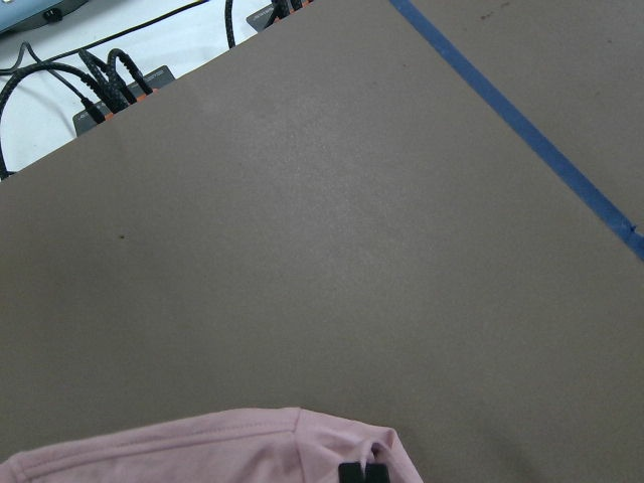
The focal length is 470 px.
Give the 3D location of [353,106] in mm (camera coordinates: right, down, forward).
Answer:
(18, -79, 274)

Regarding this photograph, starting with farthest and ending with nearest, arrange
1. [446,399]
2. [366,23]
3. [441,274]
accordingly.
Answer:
1. [366,23]
2. [441,274]
3. [446,399]

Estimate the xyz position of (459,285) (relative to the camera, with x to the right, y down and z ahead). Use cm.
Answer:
(6.6, 2.2, 22.7)

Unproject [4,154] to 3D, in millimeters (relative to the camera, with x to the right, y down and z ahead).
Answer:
(-281, -76, 409)

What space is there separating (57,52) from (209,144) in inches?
11.49

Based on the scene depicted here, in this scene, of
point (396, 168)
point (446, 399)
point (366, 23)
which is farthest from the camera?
point (366, 23)

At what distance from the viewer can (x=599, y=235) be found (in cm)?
22.8

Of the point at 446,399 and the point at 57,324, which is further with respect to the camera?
the point at 57,324

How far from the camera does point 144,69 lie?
1.409 ft

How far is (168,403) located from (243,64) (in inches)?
8.06

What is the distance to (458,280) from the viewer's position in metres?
0.23

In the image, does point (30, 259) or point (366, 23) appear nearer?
point (30, 259)

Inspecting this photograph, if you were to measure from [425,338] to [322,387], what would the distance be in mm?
53

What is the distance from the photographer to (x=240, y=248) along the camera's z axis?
0.25 meters

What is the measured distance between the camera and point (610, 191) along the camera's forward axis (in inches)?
9.28

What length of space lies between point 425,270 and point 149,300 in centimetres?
14.2

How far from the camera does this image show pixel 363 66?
284 millimetres

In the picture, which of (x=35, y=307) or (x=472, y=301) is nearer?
(x=472, y=301)

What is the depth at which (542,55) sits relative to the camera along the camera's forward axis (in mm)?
272

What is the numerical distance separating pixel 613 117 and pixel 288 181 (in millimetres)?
180

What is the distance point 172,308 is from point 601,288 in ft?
0.69

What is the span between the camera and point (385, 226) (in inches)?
9.55

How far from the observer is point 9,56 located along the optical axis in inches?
18.23
